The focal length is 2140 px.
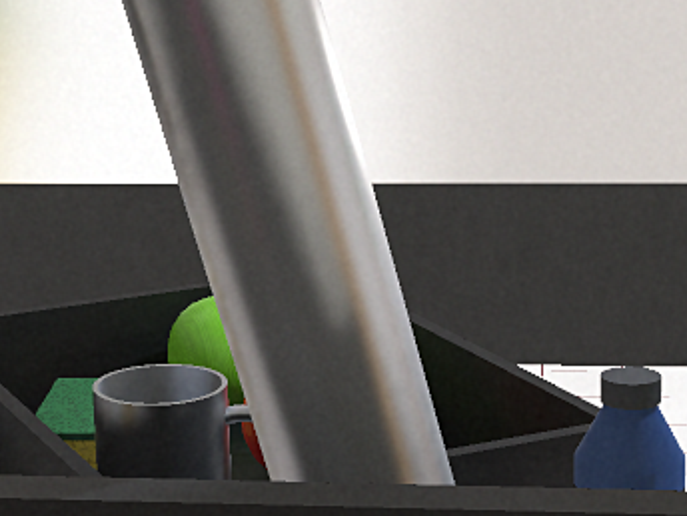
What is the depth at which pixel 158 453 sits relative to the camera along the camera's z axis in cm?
118.1

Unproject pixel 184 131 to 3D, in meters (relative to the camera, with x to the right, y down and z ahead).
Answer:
(-0.051, -0.041, 0.686)

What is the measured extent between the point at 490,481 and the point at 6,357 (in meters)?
0.418

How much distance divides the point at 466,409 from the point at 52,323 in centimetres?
29.8

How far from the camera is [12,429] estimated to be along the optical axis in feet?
4.051

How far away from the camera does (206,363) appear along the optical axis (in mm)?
1414

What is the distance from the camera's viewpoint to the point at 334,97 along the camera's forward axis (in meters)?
0.693

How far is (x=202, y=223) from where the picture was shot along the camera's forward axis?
2.304ft

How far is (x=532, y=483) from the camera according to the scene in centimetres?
117.5

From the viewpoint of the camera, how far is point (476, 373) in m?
1.330

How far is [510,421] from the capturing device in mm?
1298

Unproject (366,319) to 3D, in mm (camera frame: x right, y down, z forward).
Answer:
(8, 20, 709)

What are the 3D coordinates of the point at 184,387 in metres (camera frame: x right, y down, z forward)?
(-0.093, 0.075, 1.247)

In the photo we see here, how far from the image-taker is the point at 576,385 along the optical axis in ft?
4.950
